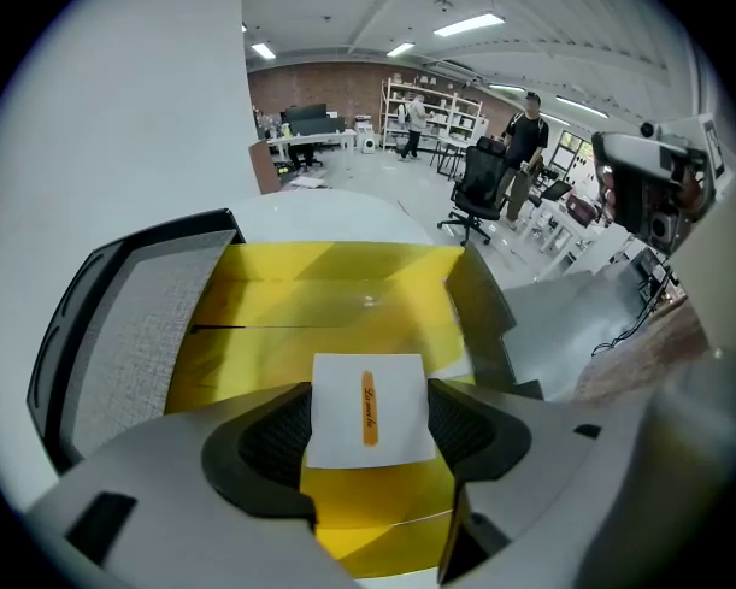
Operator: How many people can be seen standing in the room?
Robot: Two people can be seen standing in the room.
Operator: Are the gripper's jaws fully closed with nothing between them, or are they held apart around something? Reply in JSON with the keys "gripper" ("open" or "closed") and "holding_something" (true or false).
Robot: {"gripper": "closed", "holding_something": true}
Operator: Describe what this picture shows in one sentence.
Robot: A gripper holds a small white square item with an orange label over an open yellow-lined box, with a bright office-like workspace in the background.
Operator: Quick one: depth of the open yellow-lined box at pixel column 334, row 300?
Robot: 0.5 feet
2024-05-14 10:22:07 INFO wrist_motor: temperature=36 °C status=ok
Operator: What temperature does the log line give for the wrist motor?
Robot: 36 °C
